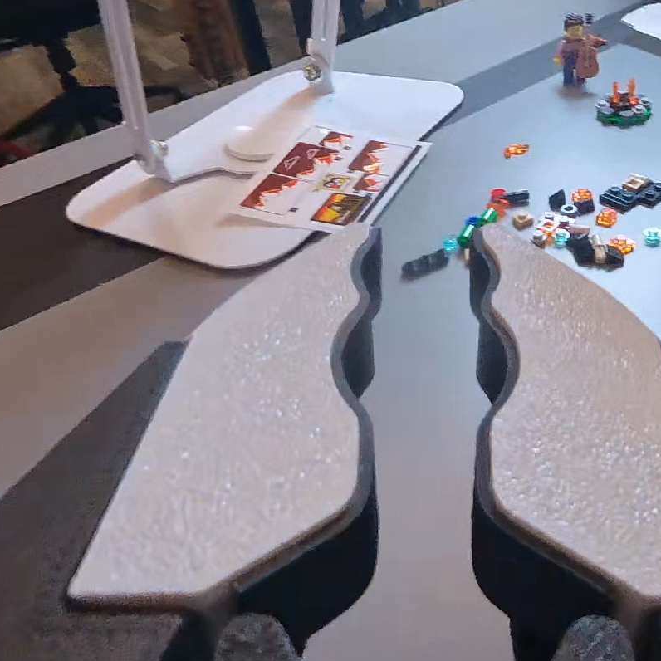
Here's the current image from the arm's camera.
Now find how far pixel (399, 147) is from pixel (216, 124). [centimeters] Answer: 14.5
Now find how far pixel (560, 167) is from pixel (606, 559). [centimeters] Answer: 31.8
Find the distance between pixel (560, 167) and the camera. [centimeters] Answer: 34.4
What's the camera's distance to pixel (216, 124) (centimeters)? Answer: 46.5
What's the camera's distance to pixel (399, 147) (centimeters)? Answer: 38.7
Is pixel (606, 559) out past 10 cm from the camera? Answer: No.
